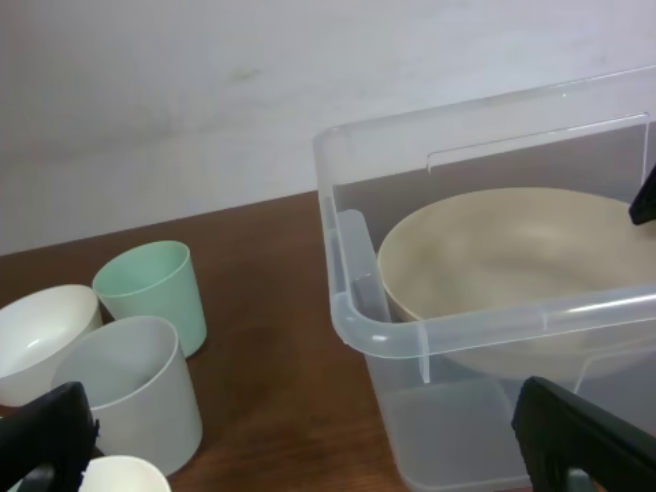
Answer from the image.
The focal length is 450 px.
- How far from the camera would you say the large cream bowl at 526,260 is (millimeters)? Return JSON.
- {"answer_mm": 370}
- camera to point 276,101 longer than camera to the white bowl at 25,343? Return JSON.
- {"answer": true}
- Point to a green cup, then give the depth in millimeters. Return JSON.
- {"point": [153, 290], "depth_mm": 314}
